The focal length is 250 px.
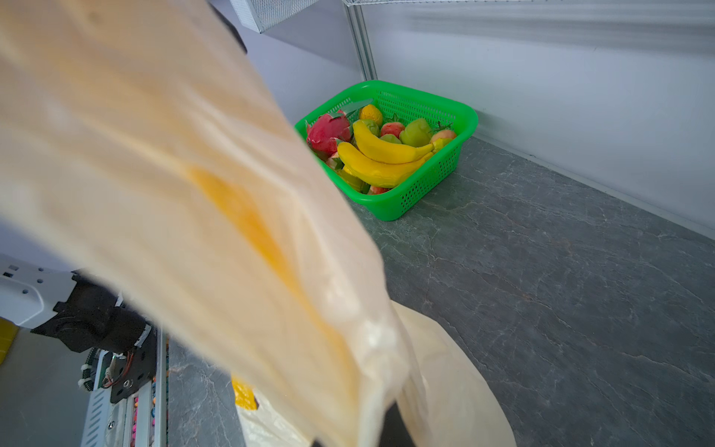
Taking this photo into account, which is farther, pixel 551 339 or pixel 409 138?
pixel 409 138

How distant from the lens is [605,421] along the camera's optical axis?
0.241 meters

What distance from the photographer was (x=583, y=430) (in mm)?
242

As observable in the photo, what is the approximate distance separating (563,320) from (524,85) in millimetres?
350

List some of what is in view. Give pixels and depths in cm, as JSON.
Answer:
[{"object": "green basket", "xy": [426, 113], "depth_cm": 51.6}]

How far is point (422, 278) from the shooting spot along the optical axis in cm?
38.2

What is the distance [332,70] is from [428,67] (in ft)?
0.952

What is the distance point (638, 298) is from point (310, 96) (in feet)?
2.517

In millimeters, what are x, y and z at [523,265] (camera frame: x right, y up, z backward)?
(226, -66, -350)

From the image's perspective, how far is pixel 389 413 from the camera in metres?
0.062

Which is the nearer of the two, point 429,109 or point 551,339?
point 551,339

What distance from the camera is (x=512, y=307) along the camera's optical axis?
0.323 meters

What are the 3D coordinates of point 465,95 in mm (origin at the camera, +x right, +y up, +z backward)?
(222, 240, -537)

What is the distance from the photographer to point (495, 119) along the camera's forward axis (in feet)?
1.669

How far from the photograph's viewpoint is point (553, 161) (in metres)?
0.452

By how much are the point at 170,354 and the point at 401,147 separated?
1.703ft

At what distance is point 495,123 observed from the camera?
511 mm

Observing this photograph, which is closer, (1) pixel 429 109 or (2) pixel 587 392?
(2) pixel 587 392
